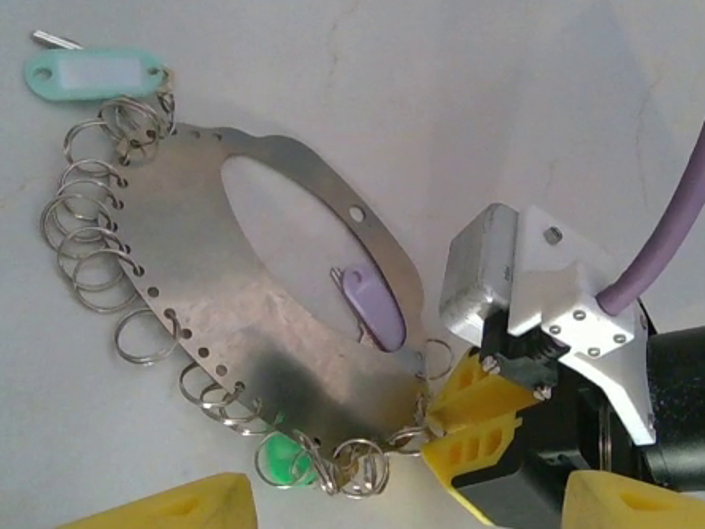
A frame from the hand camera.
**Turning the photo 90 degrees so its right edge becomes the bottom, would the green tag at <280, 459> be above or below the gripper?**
above

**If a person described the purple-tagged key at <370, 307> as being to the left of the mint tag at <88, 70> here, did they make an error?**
yes

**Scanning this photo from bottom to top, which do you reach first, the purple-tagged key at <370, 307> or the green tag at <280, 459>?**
the green tag

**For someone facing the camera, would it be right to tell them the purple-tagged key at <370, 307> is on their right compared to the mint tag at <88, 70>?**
no

